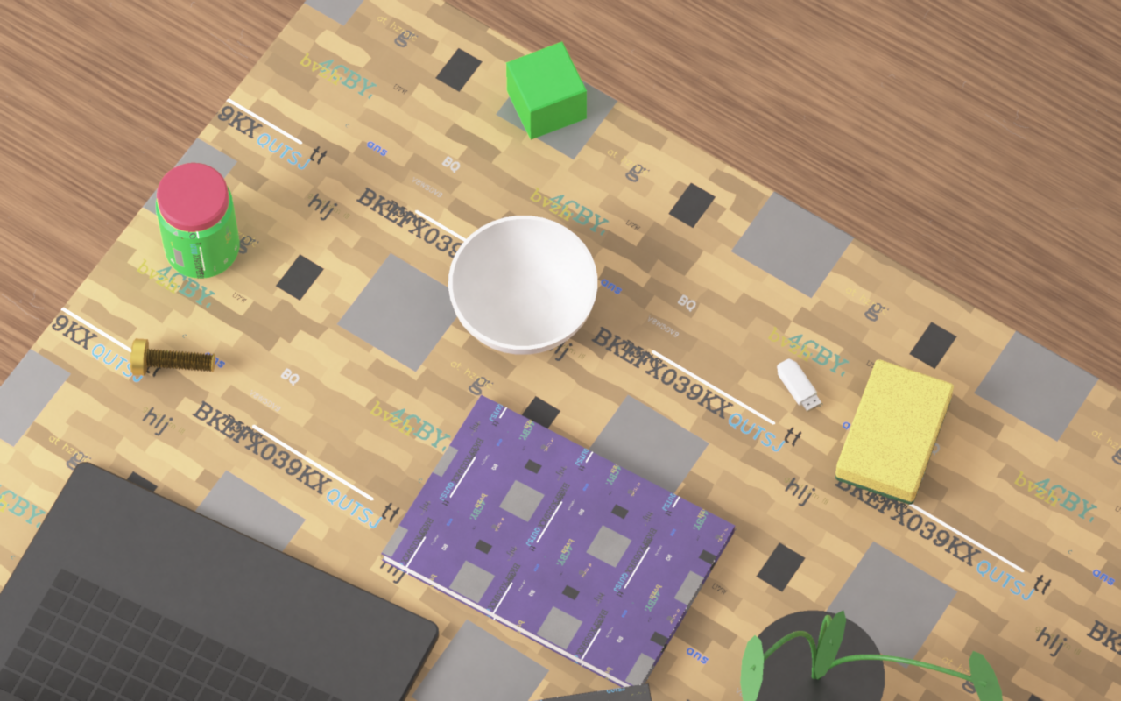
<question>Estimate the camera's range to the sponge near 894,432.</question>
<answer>10.7ft</answer>
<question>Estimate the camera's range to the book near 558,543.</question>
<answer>10.6ft</answer>
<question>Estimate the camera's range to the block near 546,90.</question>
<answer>11.0ft</answer>
